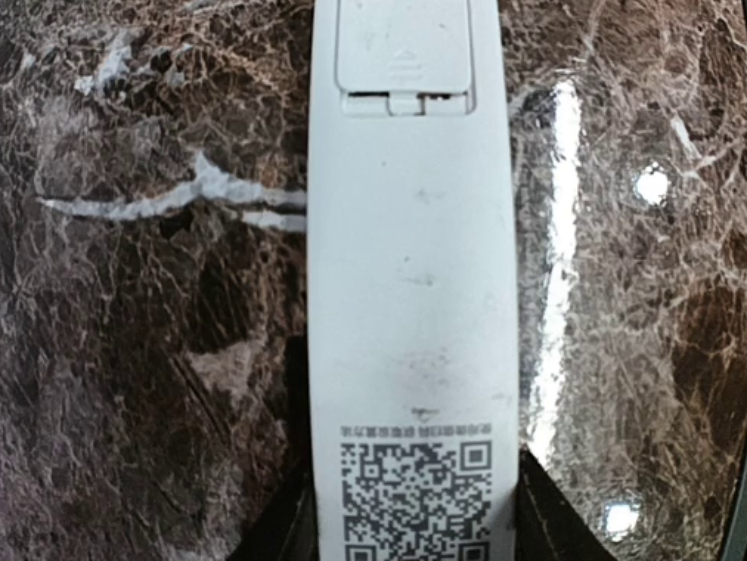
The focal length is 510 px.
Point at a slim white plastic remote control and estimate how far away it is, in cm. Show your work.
Pixel: (412, 220)
Edges: (305, 211), (513, 204)
Size in the image = sqrt((513 - 305)^2 + (211 - 204)^2) = 208 px
Actual size ≈ 3.5 cm
Distance = focal length * actual size / size in the image = 510 * 3.5 / 208 = 8.6 cm
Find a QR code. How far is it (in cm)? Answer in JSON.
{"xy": [415, 501], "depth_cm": 7.7}
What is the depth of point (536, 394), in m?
0.100
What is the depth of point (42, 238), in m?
0.102
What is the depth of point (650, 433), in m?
0.099
